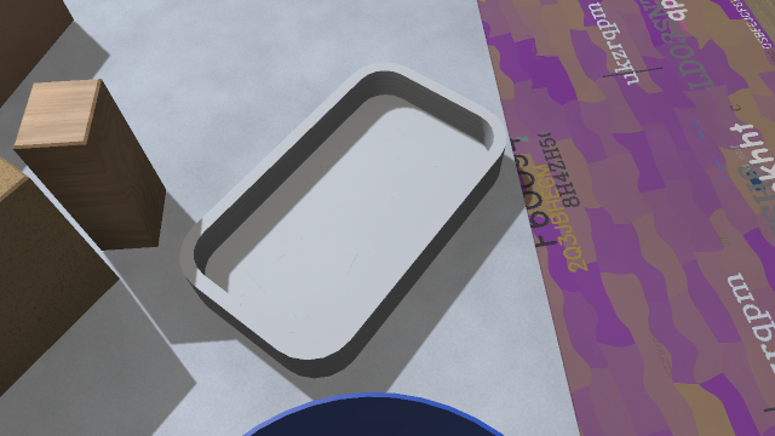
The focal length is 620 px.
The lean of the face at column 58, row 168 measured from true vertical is 0°.
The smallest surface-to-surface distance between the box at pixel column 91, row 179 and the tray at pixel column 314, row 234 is 20 millimeters.
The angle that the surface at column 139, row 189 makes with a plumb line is 0°.
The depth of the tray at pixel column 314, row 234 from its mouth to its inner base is 16 millimeters.
